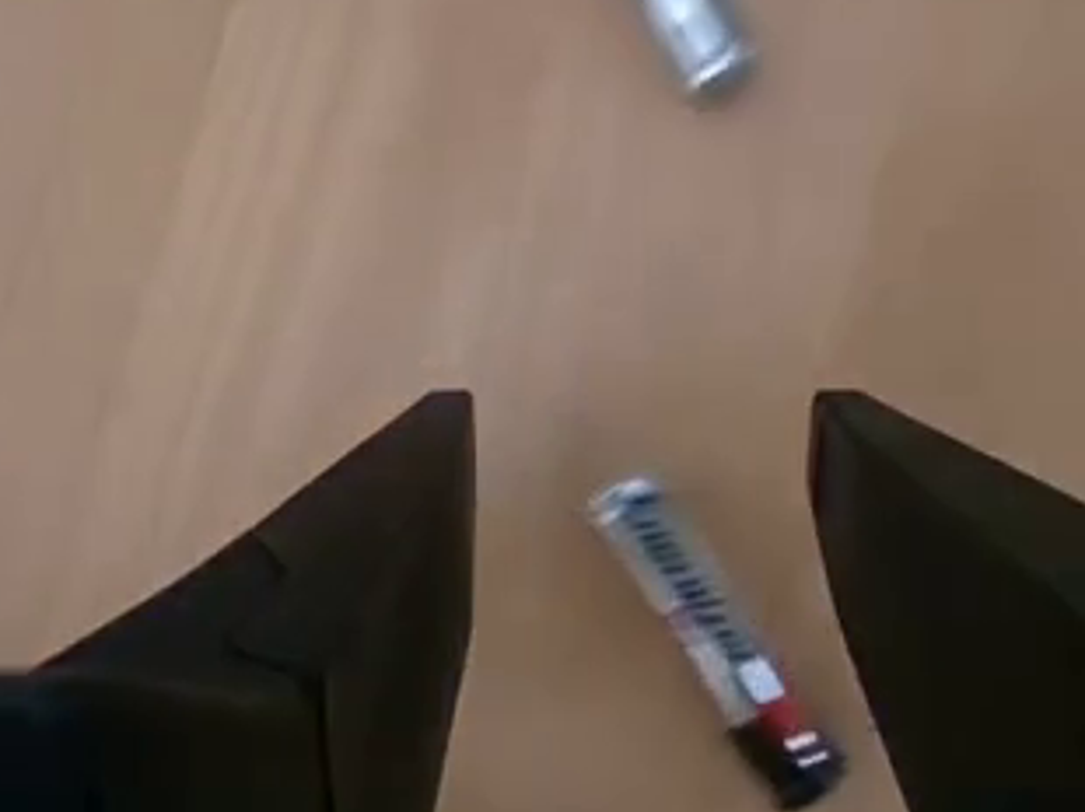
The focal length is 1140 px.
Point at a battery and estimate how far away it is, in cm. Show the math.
Pixel: (792, 754)
Opposite edges: (613, 483), (818, 796)
Apparent span = √((818 − 613)² + (796 − 483)²) = 374 px
Real span ≈ 4.5 cm
Depth = focal length × real span ÷ apparent span = 1140 × 4.5 ÷ 374 = 13.7 cm
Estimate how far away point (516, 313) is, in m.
0.153
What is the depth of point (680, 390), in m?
0.149
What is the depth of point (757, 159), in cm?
15.1
